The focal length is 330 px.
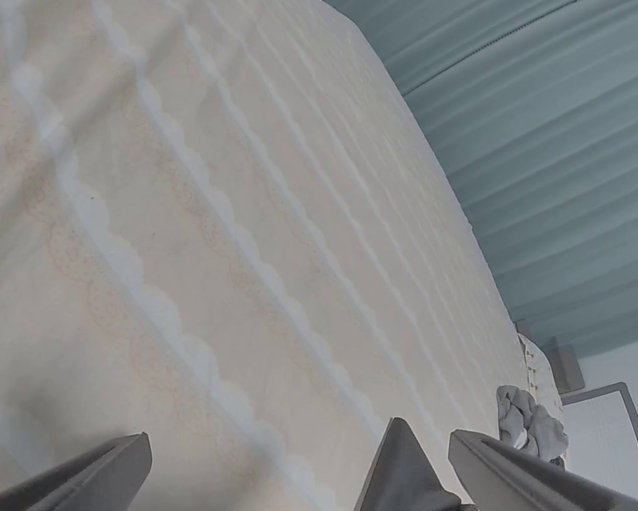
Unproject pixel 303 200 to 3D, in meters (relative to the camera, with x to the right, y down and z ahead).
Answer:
(-0.013, -0.047, 0.273)

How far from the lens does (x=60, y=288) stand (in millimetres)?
105

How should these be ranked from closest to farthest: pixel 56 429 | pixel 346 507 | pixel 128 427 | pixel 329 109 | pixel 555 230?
pixel 56 429 < pixel 128 427 < pixel 346 507 < pixel 329 109 < pixel 555 230

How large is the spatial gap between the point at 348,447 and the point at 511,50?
1.612m

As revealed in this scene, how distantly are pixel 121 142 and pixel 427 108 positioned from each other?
4.943 feet

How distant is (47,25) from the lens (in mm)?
130

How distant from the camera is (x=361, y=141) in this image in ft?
1.536

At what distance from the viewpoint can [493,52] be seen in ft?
3.935

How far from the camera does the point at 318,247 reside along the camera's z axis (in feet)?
0.866

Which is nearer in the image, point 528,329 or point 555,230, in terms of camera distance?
point 555,230

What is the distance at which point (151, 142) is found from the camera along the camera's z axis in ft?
0.560

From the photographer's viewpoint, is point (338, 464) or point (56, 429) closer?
point (56, 429)

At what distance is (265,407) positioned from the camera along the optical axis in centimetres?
16.2

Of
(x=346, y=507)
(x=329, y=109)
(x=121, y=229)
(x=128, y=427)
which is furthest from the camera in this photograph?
(x=329, y=109)

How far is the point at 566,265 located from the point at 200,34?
177.0 centimetres

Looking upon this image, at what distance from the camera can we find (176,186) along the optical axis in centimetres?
17.5

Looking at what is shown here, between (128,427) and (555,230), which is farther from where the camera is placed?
(555,230)

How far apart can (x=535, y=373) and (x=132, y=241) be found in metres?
1.483

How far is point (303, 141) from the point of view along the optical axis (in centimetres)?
31.7

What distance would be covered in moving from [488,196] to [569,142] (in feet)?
1.473

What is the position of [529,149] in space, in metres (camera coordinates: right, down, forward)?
(0.937, -0.481, 1.293)

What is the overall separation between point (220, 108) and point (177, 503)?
0.249 meters

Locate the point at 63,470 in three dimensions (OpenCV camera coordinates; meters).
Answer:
(-0.060, 0.050, 0.054)
